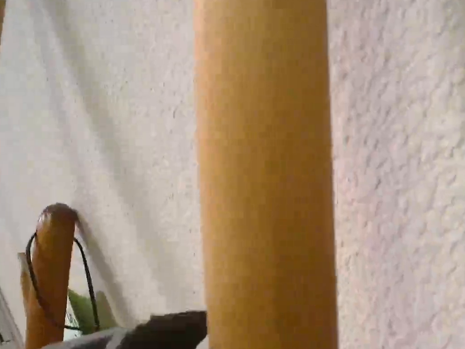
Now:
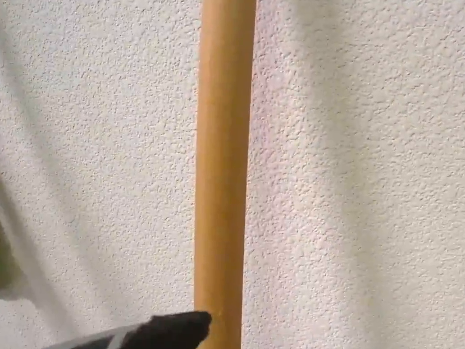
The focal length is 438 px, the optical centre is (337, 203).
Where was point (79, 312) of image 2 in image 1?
out of view
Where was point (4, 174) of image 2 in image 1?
[106, 250]
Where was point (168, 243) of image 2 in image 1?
out of view
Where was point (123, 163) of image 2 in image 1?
hidden
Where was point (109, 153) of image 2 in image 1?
hidden
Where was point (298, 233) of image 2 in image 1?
out of view
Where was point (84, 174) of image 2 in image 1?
[192, 266]
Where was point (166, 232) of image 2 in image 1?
out of view
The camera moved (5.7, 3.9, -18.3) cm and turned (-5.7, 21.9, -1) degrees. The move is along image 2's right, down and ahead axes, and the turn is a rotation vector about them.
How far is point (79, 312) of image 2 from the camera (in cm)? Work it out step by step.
In image 1: out of view, so can't triangulate
Depth ≈ 48.8 cm
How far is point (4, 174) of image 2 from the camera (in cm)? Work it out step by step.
In image 1: (106, 250)
Lens distortion: too large to triangulate
Depth ≈ 43.7 cm
